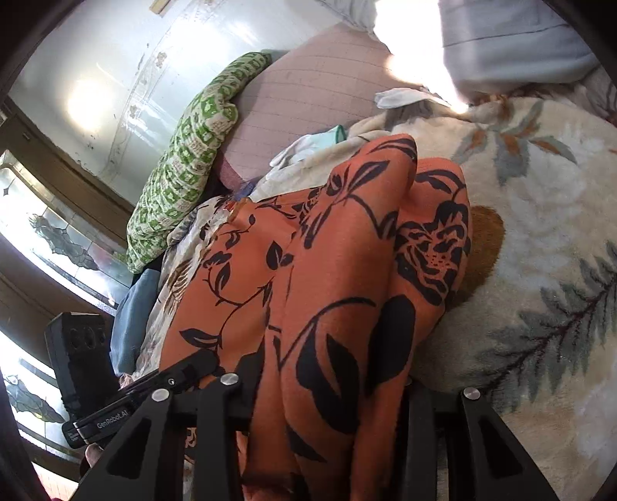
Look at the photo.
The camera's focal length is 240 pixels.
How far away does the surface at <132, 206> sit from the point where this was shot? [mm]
1033 mm
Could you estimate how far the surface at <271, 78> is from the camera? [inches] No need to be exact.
14 in
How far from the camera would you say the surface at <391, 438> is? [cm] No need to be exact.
6 cm
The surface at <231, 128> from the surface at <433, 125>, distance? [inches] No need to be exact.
16 in
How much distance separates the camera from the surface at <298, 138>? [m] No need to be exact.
0.41 m
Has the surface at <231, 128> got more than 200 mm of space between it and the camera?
yes
